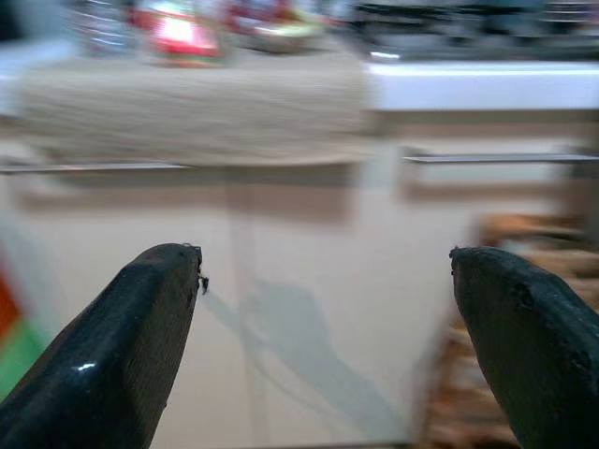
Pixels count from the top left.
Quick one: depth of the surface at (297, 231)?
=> The depth is 472 mm.
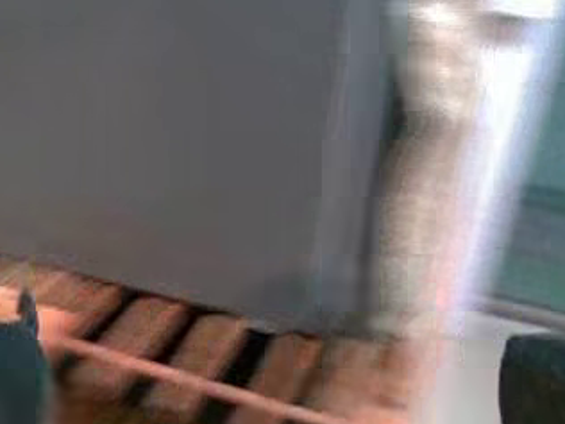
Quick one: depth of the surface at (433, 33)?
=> The depth is 367 mm.
